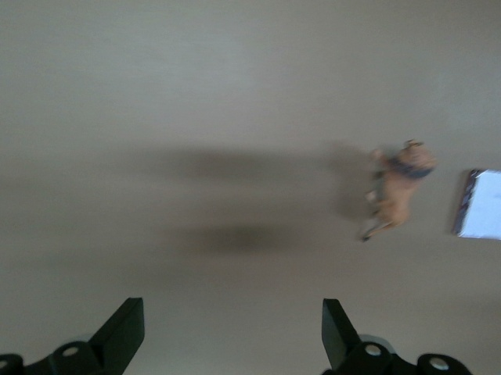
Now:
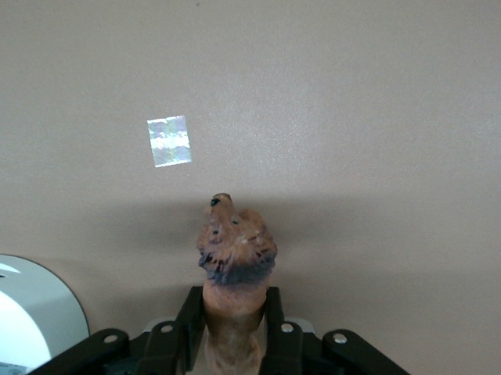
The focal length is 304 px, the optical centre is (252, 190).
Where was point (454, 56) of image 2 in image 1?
[139, 14]
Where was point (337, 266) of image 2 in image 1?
[54, 147]
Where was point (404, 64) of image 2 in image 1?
[102, 13]
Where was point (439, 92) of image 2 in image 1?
[127, 38]
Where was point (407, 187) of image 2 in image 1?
[103, 101]
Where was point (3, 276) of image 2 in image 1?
out of view
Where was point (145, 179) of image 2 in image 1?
out of view
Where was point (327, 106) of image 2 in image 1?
[43, 34]
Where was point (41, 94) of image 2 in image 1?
out of view
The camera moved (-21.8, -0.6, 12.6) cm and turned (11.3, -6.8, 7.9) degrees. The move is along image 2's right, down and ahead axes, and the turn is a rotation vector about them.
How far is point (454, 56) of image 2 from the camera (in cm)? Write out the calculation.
Match in image 1: (139, 14)
Lens distortion: small
With the camera's turn undone = (139, 14) rotated by (-11.3, 6.8, -7.9) degrees = (169, 104)
Parallax in x = 169 - 454 = -285 px
Pixels from centre = 169 - 252 = -83 px
Depth = (focal length × move right - pixels from centre × move ahead) / parallax = (304 × (-21.8) - (-83) × 12.6) / (-285) = (-6627.2 - (-1045.8)) / (-285) = -5581.4 / (-285) = 19.6 cm
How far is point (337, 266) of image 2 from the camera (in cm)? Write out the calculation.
Match in image 1: (54, 147)
Lens distortion: small
With the camera's turn undone = (54, 147) rotated by (-11.3, 6.8, -7.9) degrees = (102, 231)
Parallax in x = 102 - 337 = -235 px
Pixels from centre = 102 - 252 = -150 px
Depth = (focal length × move right - pixels from centre × move ahead) / parallax = (304 × (-21.8) - (-150) × 12.6) / (-235) = (-6627.2 - (-1890)) / (-235) = -4737.2 / (-235) = 20.2 cm
